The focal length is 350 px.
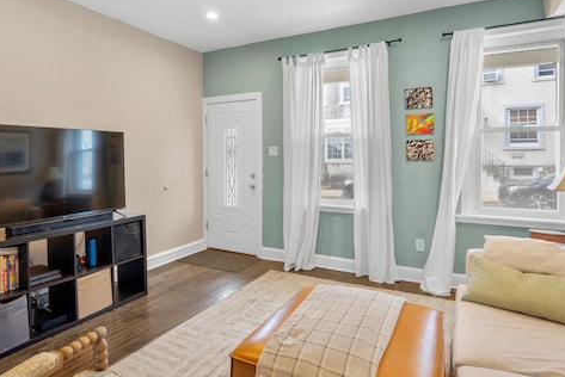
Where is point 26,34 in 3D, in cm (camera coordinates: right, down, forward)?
(-219, -132, 273)

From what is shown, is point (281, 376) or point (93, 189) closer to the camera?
point (281, 376)

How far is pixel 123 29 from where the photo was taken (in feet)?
11.8

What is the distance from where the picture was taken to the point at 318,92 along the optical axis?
4.12 metres

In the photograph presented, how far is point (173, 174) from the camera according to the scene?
446 cm

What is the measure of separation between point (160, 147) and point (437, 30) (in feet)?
10.8

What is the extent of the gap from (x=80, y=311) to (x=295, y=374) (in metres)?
2.06

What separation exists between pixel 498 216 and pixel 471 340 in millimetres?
2124

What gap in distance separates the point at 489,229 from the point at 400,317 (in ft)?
6.75

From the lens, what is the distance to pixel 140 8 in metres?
3.27

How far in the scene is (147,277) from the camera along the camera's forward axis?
3.68 metres

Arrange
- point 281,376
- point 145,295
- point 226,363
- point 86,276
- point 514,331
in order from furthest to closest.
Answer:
1. point 145,295
2. point 86,276
3. point 226,363
4. point 514,331
5. point 281,376

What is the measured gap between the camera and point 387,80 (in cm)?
383

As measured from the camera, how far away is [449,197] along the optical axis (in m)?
3.64

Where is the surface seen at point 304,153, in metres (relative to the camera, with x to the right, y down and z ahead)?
(0.24, -0.43, 4.22)

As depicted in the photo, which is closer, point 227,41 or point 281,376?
point 281,376

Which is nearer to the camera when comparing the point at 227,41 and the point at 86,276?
the point at 86,276

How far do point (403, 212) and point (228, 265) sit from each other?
6.88ft

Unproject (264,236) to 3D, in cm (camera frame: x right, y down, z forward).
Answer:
(-26, 63, 472)

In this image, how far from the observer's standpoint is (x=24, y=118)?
2759mm

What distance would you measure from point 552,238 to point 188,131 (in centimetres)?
393

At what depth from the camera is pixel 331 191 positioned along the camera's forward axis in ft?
14.3

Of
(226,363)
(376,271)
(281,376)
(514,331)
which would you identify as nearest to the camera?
(281,376)
